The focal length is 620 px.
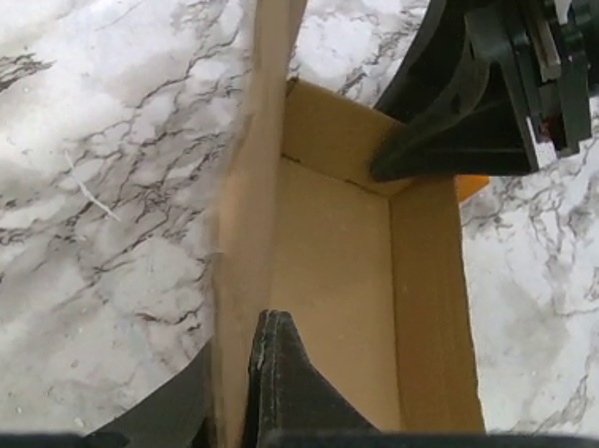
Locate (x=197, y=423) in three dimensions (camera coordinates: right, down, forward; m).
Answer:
(-0.013, 0.026, 0.080)

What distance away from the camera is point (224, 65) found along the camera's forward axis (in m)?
0.349

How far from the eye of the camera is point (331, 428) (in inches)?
3.11

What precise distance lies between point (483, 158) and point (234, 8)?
17.7 cm

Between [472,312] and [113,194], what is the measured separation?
20.5 centimetres

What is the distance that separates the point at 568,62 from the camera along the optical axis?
8.83 inches

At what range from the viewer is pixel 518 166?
11.14 inches

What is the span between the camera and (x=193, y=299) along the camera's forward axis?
287 millimetres

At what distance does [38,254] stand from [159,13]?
156 millimetres

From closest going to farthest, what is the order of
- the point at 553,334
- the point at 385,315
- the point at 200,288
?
the point at 200,288 → the point at 385,315 → the point at 553,334

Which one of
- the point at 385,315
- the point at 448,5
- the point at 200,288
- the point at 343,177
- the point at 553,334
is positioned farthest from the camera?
the point at 553,334

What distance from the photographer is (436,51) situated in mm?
280

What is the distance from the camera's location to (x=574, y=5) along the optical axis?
0.230 m

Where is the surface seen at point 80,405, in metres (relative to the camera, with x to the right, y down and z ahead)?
(-0.089, 0.074, 0.248)

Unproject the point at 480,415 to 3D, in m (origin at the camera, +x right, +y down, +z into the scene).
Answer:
(0.075, 0.080, 0.257)

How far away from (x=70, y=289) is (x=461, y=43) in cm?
19.9

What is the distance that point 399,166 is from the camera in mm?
307

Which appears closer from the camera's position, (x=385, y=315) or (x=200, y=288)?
(x=200, y=288)

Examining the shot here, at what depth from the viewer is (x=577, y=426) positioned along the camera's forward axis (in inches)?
13.79

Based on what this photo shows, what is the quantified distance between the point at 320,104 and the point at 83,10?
13.7 cm

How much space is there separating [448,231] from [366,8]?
18.5cm

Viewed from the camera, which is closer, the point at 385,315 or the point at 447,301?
the point at 447,301

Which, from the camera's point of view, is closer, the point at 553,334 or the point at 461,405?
the point at 461,405
